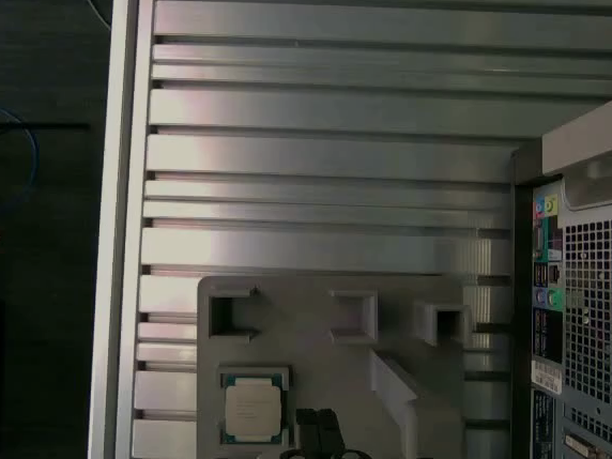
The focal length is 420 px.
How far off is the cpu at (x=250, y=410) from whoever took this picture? 321mm.
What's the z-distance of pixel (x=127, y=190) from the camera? 359mm.
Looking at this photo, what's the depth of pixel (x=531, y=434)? 329mm.
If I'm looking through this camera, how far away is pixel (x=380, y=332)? 344mm.
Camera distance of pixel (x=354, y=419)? 338mm.
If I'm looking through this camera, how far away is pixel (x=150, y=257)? 351mm.
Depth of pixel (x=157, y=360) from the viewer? 346mm.
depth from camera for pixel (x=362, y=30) 370mm.
